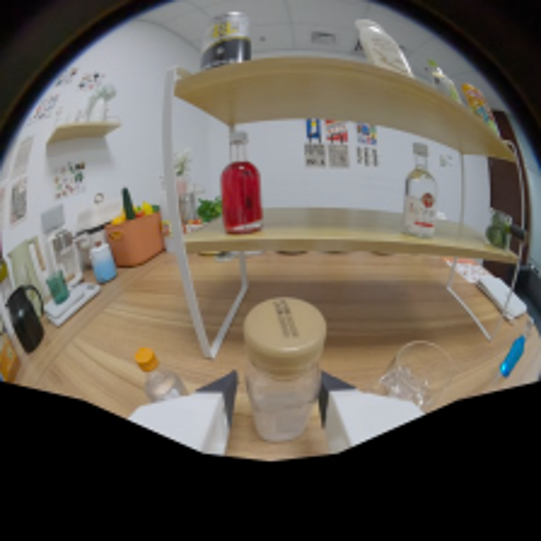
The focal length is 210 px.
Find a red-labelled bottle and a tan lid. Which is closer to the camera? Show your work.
Red-labelled bottle: pixel (240, 182), depth ~ 17.4 cm
Tan lid: pixel (283, 336), depth ~ 9.0 cm
Comparison: 9.0 < 17.4
Answer: tan lid
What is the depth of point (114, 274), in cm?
50.8
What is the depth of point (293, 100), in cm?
19.6
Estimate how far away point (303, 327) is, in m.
0.095
